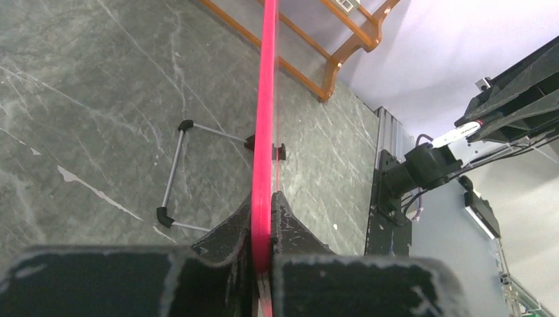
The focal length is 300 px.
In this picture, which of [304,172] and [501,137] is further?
[304,172]

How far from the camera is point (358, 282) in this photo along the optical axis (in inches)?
1.26

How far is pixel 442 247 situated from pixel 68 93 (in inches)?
30.58

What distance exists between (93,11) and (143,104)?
161 millimetres

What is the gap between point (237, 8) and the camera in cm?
65.6

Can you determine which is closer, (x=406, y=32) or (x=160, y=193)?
(x=160, y=193)

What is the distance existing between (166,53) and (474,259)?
0.866m

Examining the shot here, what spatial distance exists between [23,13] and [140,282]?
48.0 centimetres

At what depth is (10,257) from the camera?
251mm

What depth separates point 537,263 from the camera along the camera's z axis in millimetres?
1007

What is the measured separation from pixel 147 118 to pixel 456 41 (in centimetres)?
70.5

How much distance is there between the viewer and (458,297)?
32mm

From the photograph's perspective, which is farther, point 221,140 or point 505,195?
point 505,195

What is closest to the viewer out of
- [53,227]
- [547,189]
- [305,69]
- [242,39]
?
[53,227]

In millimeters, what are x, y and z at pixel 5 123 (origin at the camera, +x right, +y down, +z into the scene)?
(-272, -35, 295)

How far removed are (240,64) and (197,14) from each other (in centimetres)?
12.3

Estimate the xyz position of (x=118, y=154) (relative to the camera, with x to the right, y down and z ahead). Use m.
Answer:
(-0.188, -0.005, 0.348)

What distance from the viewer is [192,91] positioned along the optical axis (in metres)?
0.464

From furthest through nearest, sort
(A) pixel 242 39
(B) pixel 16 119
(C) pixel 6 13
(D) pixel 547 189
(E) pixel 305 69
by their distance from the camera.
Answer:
1. (D) pixel 547 189
2. (E) pixel 305 69
3. (A) pixel 242 39
4. (C) pixel 6 13
5. (B) pixel 16 119

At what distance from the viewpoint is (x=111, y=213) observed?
1.026 feet

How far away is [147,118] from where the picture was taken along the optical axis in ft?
1.291

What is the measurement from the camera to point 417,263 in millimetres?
34

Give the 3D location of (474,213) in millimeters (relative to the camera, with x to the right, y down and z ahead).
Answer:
(591, 166, 891)
